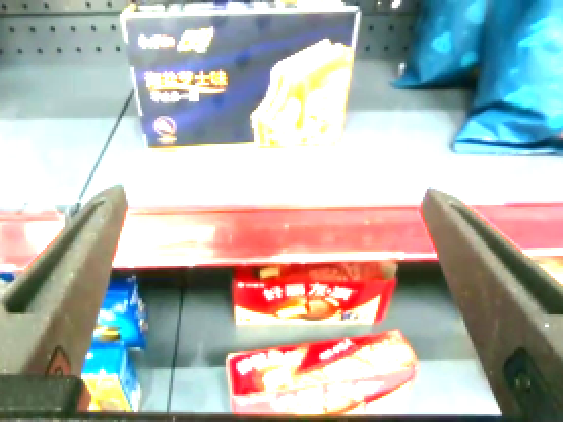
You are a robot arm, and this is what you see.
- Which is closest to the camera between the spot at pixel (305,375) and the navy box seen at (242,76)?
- The navy box seen at (242,76) is closer to the camera.
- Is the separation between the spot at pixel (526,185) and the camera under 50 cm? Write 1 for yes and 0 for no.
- 1
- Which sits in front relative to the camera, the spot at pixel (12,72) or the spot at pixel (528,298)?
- I'd say the spot at pixel (528,298).
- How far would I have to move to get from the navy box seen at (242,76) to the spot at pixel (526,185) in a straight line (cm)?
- 24.6 cm or so.
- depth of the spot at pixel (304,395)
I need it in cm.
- Looks like 52.7 cm.
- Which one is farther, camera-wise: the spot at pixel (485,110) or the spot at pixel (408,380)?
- The spot at pixel (408,380) is farther.
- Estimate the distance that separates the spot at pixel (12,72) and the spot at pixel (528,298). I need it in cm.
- My estimate is 61.1 cm.
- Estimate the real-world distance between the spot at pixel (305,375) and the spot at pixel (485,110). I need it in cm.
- Straight line: 39.7 cm.
